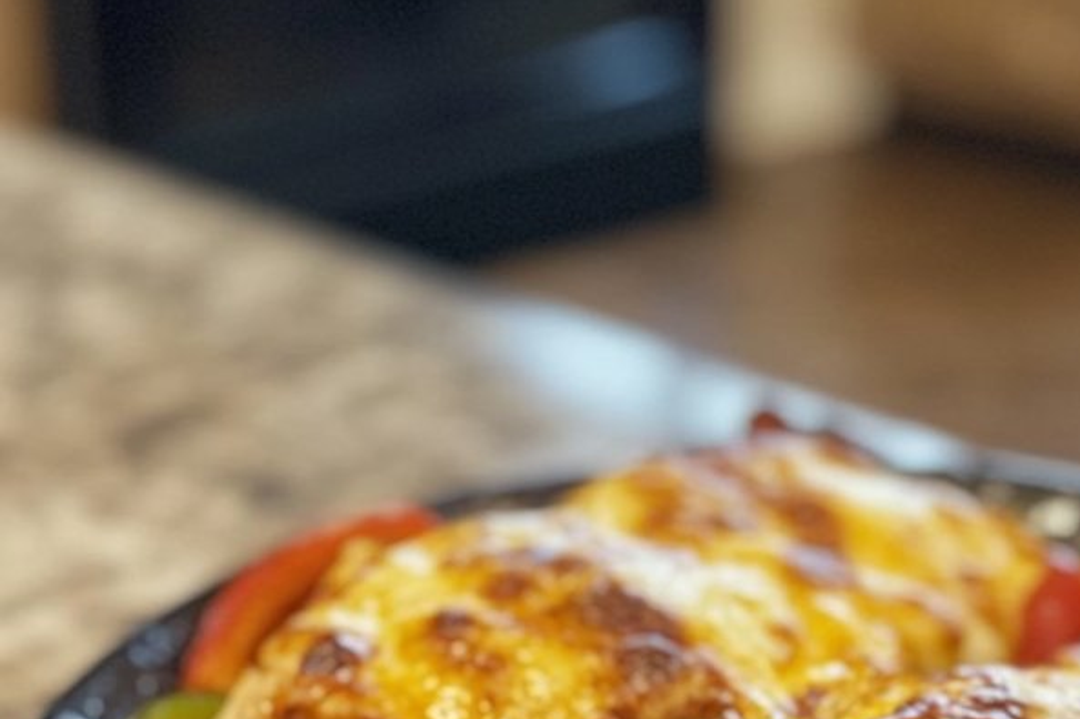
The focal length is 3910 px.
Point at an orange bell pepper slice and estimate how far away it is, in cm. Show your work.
Location: (281, 590)
Endpoints: (183, 667), (414, 503)
Span in pixels = sqrt((414 - 183)**2 + (667 - 503)**2) = 283 px
Actual span ~ 5.2 cm
Depth = focal length * actual span / span in pixels = 3910 * 5.2 / 283 = 71.8 cm
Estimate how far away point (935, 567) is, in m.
0.721
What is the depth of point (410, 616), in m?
0.657
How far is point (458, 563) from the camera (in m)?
0.672
